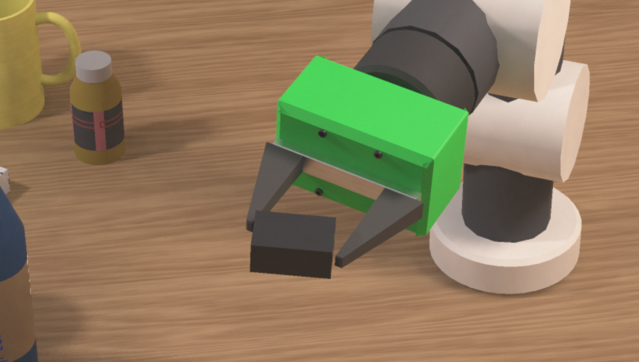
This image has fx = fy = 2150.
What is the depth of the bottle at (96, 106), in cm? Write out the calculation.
Actual size ≈ 10.0 cm
Edge pixels: (92, 50), (101, 165)
Size in the image = √((101 − 92)² + (165 − 50)²) = 115 px
Distance = focal length × actual size / size in the image = 2150 × 10.0 / 115 = 187.0 cm
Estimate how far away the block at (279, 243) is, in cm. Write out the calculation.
Actual size ≈ 4.4 cm
Edge pixels: (250, 241), (333, 248)
Size in the image = √((333 − 250)² + (248 − 241)²) = 83 px
Distance = focal length × actual size / size in the image = 2150 × 4.4 / 83 = 114.0 cm
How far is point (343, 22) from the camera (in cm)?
202.4
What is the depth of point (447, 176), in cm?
119.0
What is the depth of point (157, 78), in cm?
194.6
